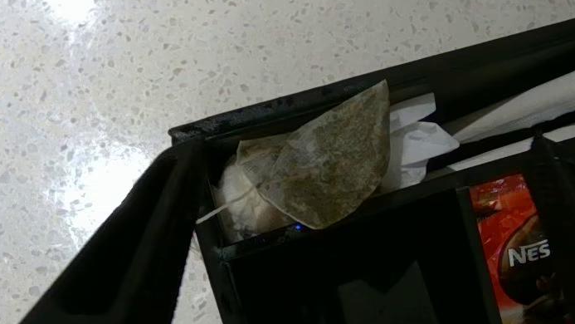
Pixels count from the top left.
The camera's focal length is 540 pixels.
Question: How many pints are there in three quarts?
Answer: Six pints

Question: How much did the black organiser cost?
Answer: Can't tell from the photo

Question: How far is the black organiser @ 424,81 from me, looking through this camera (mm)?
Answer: 164

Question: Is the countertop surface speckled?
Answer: Yes, it is

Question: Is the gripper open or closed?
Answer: The gripper is open.

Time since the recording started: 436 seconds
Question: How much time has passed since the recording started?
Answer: 436 seconds have passed since the recording started.

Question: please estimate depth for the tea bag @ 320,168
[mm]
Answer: 147

